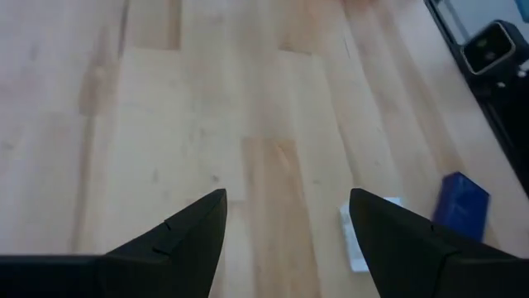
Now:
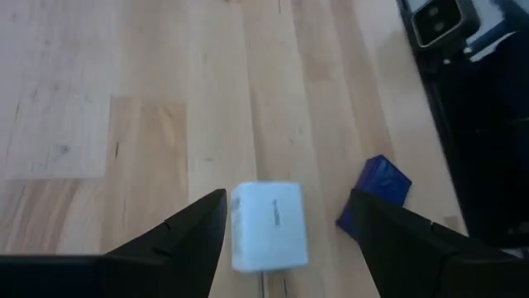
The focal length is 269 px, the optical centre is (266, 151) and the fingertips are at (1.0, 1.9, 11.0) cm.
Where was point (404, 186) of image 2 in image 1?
[483, 198]
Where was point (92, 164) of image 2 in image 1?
[235, 190]
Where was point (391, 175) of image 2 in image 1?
[469, 188]
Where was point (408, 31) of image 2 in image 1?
[458, 61]
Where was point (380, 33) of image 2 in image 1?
[433, 65]
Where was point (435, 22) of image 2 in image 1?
[485, 52]
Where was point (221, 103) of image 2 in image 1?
[318, 137]
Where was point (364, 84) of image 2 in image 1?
[429, 111]
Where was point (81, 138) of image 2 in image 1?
[225, 170]
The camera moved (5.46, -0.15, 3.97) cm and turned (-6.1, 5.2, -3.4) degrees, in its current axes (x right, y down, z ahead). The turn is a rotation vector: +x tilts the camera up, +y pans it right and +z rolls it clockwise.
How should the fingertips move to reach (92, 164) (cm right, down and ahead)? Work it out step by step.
Match in image 1: (235, 190)
Lens distortion: small
Without the rotation = (235, 190) rotated by (6.1, -5.2, 3.4) degrees = (209, 159)
Parallax in x = 209 − 92 = 117 px
Pixels from centre = 209 − 266 = -57 px
Depth = (focal length × move right − pixels from centre × move ahead) ÷ parallax = (269 × 5.46 − (-57) × 3.97) ÷ 117 = (1468.74 − (-226.29)) ÷ 117 = 1695.03 ÷ 117 = 14.5 cm
Right of the camera = (x − centre x) × depth ÷ focal length = (92 − 266) × 14.5 ÷ 269 = -9.4 cm
Down from the camera = (y − centre y) × depth ÷ focal length = (164 − 151) × 14.5 ÷ 269 = 0.7 cm
Offset = (right, down, depth) − fingertips = (-9.4, 0.7, 14.5) − (1.0, 1.9, 11.0) = (-10.4, -1.2, 3.5) cm
Between the fingers? no
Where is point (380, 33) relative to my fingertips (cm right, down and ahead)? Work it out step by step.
Match in image 1: (433, 65)
Lens distortion: small
Without the rotation = (433, 65) rotated by (6.1, -5.2, 3.4) degrees = (412, 47)
Parallax in x = 412 − 380 = 32 px
Pixels from centre = 412 − 266 = 146 px
Depth = (focal length × move right − pixels from centre × move ahead) ÷ parallax = (269 × 5.46 − 146 × 3.97) ÷ 32 = (1468.74 − 579.62) ÷ 32 = 889.12 ÷ 32 = 27.8 cm
Right of the camera ≈ 11.9 cm
Down from the camera ≈ -12.3 cm
Offset = (right, down, depth) − fingertips = (11.9, -12.3, 27.8) − (1.0, 1.9, 11.0) = (10.9, -14.2, 16.8) cm
Between the fingers? no
